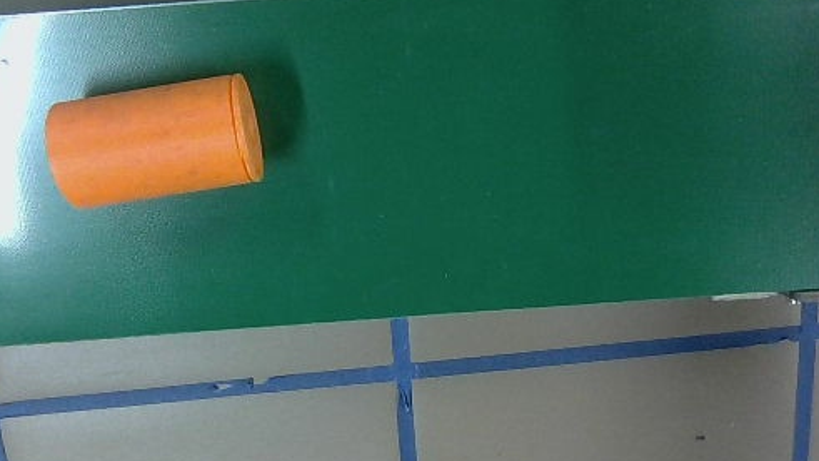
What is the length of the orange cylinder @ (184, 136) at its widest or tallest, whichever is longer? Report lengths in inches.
3.4 in
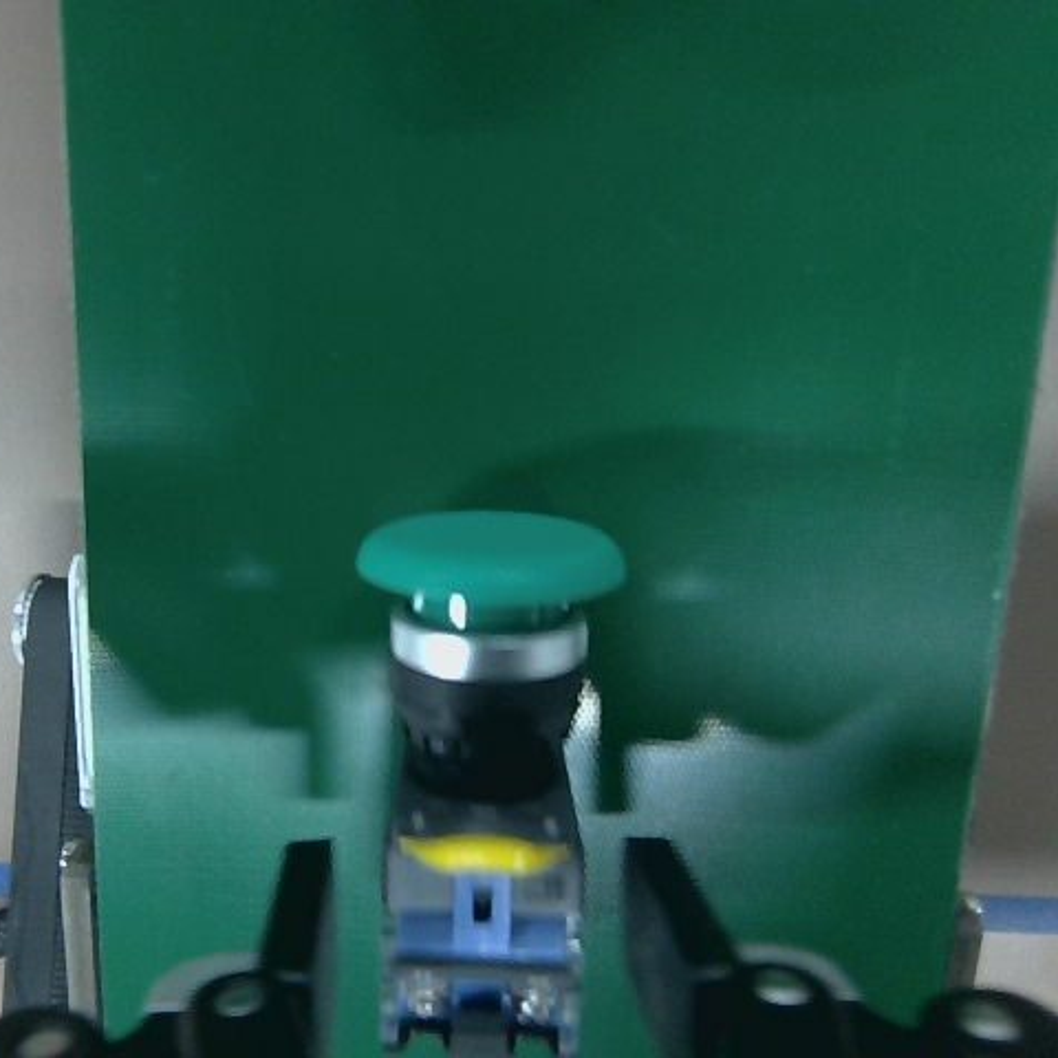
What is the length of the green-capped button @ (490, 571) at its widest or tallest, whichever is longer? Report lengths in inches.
1.7 in
